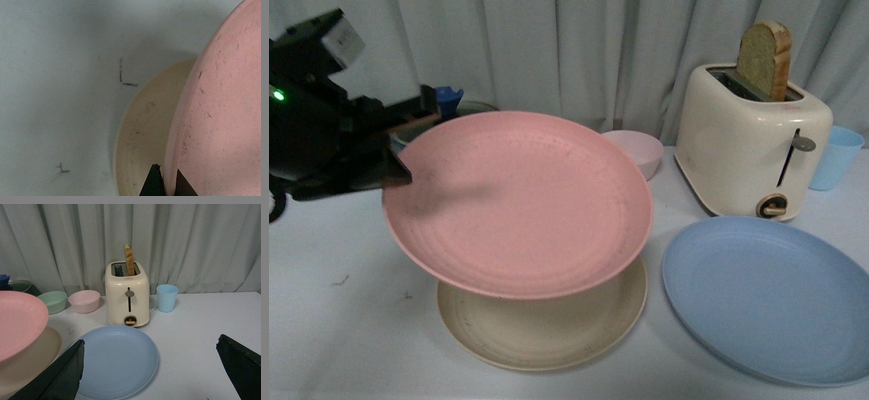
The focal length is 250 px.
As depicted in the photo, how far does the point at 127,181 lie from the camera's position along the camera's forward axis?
232 millimetres

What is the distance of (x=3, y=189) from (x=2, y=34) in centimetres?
14.5

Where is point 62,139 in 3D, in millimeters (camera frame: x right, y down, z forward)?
(-64, 39, 232)

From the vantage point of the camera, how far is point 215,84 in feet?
0.432

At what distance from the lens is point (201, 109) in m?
0.126

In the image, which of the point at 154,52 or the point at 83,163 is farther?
the point at 154,52

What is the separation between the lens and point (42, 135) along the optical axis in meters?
0.228

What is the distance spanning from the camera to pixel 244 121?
0.138 m

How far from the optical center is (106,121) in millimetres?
246

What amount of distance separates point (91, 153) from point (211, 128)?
0.138 meters

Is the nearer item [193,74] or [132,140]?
[193,74]

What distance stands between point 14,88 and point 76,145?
0.079 meters

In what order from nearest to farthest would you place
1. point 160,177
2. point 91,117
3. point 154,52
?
point 160,177, point 91,117, point 154,52

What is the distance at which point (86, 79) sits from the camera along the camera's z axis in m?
0.253

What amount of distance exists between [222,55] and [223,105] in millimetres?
27

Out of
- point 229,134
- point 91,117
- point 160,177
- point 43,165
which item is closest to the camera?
point 160,177

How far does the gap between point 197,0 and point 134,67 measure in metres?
0.131

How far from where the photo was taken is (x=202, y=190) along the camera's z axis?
122 mm

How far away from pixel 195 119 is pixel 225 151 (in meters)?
0.027

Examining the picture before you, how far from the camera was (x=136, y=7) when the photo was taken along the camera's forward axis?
11.50 inches

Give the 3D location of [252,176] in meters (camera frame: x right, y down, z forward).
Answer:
(0.070, 0.045, 0.136)

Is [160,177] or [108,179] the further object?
[108,179]

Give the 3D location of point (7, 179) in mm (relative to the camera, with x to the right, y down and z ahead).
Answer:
(-108, 71, 212)
